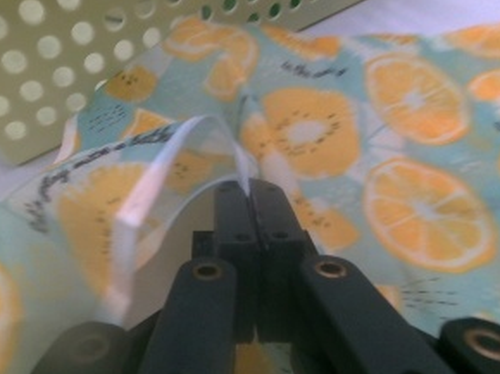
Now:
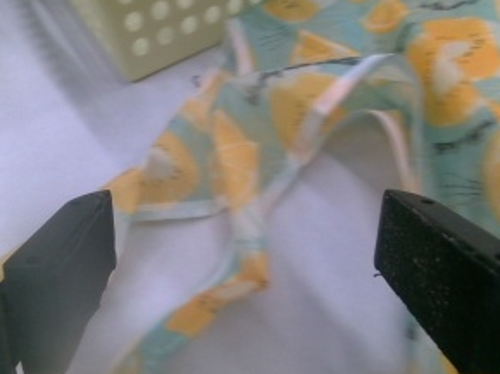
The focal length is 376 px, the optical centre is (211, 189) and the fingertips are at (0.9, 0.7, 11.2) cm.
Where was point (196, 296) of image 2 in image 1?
out of view
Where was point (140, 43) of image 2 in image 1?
[14, 127]
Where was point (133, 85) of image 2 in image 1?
[17, 169]
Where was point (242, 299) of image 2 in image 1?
out of view
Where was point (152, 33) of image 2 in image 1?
[28, 115]
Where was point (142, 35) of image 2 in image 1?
[14, 118]
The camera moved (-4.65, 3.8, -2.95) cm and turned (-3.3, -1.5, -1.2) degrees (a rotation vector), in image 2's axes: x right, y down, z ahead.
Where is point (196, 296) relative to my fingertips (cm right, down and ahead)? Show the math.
In image 1: out of view, so can't triangulate
Depth ≈ 14.3 cm
Right of the camera = (x - centre x) * depth / focal length = (196 - 211) * 14.3 / 376 = -0.6 cm
Down from the camera = (y - centre y) * depth / focal length = (296 - 189) * 14.3 / 376 = 4.1 cm
Offset = (right, down, depth) - fingertips = (-0.6, 4.1, 14.3) - (0.9, 0.7, 11.2) = (-1.5, 3.4, 3.1) cm
Between the fingers? no
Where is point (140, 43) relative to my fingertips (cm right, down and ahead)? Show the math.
In image 1: (14, 127)
Lens distortion: small
With the camera's turn undone = (14, 127) rotated by (3.3, 1.5, 1.2) degrees = (26, 101)
Disparity in x = 26 - 140 = -114 px
Pixels from centre = 26 - 211 = -185 px
Depth = (focal length * move right - pixels from centre * move ahead) / disparity = (376 * (-4.65) - (-185) * (-2.95)) / (-114) = (-1748.4 - 545.75) / (-114) = -2294.15 / (-114) = 20.1 cm
Right of the camera = (x - centre x) * depth / focal length = (140 - 211) * 20.1 / 376 = -3.8 cm
Down from the camera = (y - centre y) * depth / focal length = (43 - 189) * 20.1 / 376 = -7.8 cm
Offset = (right, down, depth) - fingertips = (-3.8, -7.8, 20.1) - (0.9, 0.7, 11.2) = (-4.7, -8.5, 8.9) cm
Between the fingers? no
